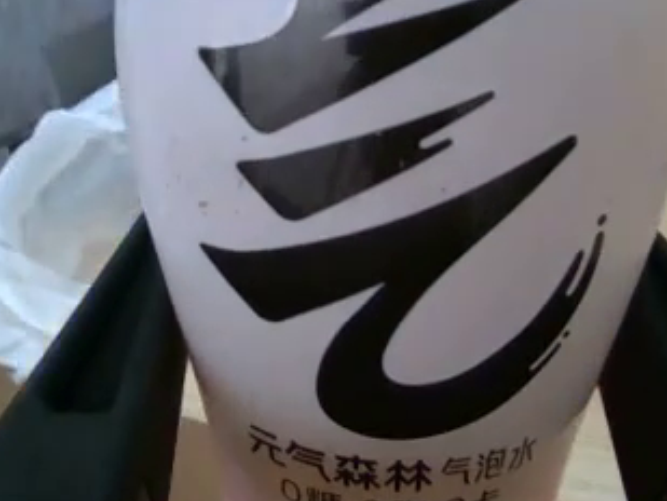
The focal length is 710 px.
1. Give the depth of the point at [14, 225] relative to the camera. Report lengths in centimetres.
67.2 centimetres
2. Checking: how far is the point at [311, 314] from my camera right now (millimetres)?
77 millimetres
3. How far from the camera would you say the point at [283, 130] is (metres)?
0.068 metres
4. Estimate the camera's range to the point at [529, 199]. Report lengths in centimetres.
7.1 centimetres
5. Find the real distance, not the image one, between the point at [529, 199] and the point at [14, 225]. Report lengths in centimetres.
68.2 centimetres
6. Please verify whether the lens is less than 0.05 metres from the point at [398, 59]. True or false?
false
